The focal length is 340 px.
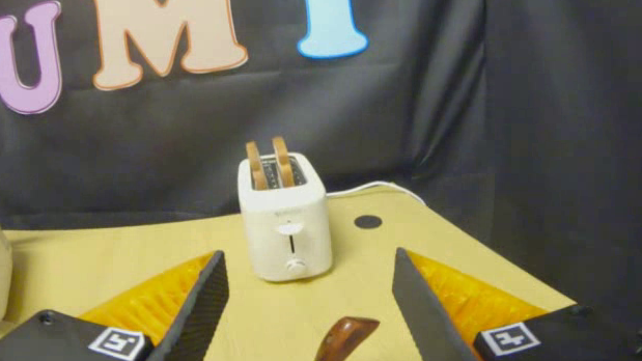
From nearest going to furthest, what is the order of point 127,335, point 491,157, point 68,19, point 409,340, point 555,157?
1. point 127,335
2. point 409,340
3. point 68,19
4. point 555,157
5. point 491,157

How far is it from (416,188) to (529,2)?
670 millimetres

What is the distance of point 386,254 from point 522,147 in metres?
0.568

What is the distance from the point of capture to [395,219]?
66.4 cm

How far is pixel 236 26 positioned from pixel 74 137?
50.5cm

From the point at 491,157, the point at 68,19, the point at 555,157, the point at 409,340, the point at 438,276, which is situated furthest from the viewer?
the point at 491,157

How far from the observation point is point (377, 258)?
54.8cm

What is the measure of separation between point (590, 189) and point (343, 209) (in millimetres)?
640

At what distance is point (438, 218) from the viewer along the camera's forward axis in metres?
0.646

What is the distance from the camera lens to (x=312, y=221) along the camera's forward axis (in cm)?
46.3

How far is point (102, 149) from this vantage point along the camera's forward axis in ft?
2.231

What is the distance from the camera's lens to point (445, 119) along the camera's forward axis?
84.2cm

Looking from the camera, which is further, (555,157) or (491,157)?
(491,157)

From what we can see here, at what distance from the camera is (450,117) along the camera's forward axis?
839mm

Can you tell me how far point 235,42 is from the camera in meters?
0.667

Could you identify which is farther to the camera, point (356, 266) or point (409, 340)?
point (356, 266)

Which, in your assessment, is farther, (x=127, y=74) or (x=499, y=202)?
(x=499, y=202)

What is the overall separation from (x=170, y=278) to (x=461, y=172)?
36.54 inches

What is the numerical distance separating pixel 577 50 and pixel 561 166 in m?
0.340

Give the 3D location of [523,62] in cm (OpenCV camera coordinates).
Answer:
(55.5, -33.0, 72.9)

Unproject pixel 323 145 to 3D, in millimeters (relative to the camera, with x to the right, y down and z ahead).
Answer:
(5, -93, 795)

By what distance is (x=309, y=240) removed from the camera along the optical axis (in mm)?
473

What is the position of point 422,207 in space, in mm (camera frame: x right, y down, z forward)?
(217, 72, 695)
